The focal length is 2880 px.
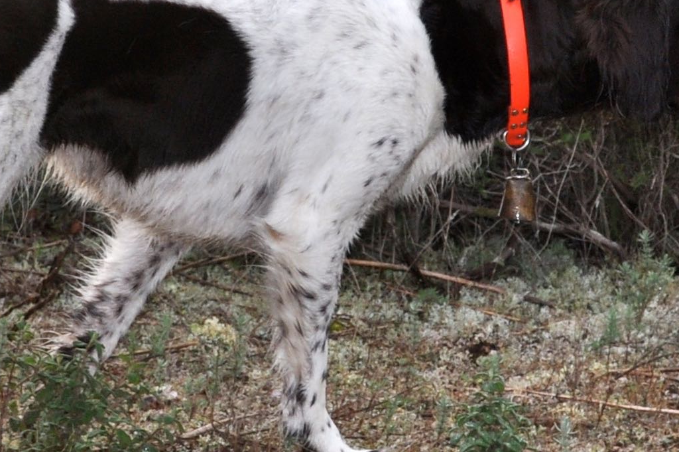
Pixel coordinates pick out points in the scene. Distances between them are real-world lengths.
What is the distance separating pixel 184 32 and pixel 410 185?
119 cm

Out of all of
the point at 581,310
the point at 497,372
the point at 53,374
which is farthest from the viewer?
the point at 581,310

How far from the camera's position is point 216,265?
11900mm

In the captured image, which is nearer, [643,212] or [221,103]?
[221,103]

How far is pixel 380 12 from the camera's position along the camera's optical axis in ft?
26.4

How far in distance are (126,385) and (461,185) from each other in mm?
4939

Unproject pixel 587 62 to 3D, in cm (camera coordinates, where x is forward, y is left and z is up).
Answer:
(839, -72, 47)

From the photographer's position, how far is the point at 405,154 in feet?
26.0

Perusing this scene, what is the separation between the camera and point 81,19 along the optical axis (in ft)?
22.9

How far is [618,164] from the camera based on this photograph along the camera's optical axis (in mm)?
11991

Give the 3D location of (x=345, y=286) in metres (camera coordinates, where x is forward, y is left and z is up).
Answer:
(11.73, -0.02, -0.25)

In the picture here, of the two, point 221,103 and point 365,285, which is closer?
point 221,103

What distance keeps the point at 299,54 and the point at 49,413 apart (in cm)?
129

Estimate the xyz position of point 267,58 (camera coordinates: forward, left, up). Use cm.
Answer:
(774, 19, 45)

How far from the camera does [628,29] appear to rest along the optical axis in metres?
8.33

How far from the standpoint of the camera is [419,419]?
29.6 ft

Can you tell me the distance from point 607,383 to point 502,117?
1558mm

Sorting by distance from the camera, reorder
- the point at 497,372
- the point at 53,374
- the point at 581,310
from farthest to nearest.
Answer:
the point at 581,310, the point at 497,372, the point at 53,374

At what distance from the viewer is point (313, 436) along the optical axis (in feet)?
26.5

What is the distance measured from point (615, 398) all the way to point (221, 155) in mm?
2077

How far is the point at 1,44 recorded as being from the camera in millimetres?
6645

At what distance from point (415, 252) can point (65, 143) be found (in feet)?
16.7
